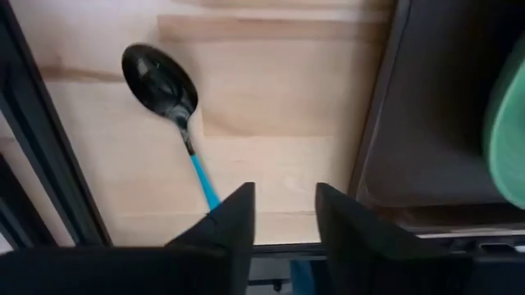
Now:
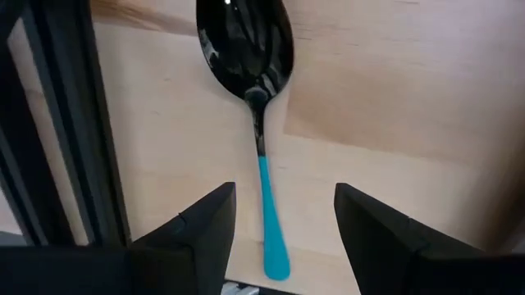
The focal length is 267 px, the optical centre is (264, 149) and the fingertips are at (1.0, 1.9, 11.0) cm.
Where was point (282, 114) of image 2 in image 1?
[200, 123]
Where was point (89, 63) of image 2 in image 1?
[48, 111]
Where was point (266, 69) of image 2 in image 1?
[179, 101]
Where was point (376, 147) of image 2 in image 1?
[270, 135]
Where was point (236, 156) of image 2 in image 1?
[174, 157]
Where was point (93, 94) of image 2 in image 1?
[55, 131]
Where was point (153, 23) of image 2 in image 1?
[91, 77]
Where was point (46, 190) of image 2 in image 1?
[28, 211]
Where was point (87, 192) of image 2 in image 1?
[66, 206]
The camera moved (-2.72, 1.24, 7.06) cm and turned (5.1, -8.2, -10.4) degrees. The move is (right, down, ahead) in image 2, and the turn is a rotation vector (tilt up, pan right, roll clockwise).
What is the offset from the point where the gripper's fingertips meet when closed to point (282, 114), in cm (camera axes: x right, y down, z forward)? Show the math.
Match in image 1: (200, 123)
Lens distortion: small
Without the rotation = (200, 123) rotated by (-5.1, 8.2, 10.4) degrees = (243, 140)
Shift in x = 243 − 282 = -39 px
Pixels from centre = 243 − 264 = -21 px
Depth = (focal length × move right − pixels from centre × move ahead) / shift = (267 × (-2.72) − (-21) × 7.06) / (-39) = (-726.24 − (-148.26)) / (-39) = -577.98 / (-39) = 14.8 cm
Right of the camera = (x − centre x) × depth / focal length = (282 − 264) × 14.8 / 267 = 1.0 cm
Down from the camera = (y − centre y) × depth / focal length = (114 − 149) × 14.8 / 267 = -1.9 cm
Offset = (right, down, depth) − fingertips = (1.0, -1.9, 14.8) − (1.0, 1.9, 11.0) = (0.0, -3.8, 3.8) cm
Is that point where the fingertips would close? no
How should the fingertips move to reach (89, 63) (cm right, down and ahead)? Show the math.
Match in image 1: (48, 111)
Lens distortion: small
Without the rotation = (48, 111) rotated by (-5.1, 8.2, 10.4) degrees = (114, 106)
Shift in y = 106 − 63 = 43 px
Pixels from centre = 106 − 149 = -43 px
Depth = (focal length × move down − pixels from centre × move ahead) / shift = (267 × 1.24 − (-43) × 7.06) / 43 = (331.08 − (-303.58)) / 43 = 634.66 / 43 = 14.8 cm
Right of the camera ≈ -9.8 cm
Down from the camera ≈ -4.9 cm
Offset = (right, down, depth) − fingertips = (-9.8, -4.9, 14.8) − (1.0, 1.9, 11.0) = (-10.8, -6.8, 3.8) cm
Is that point where the fingertips would close? no
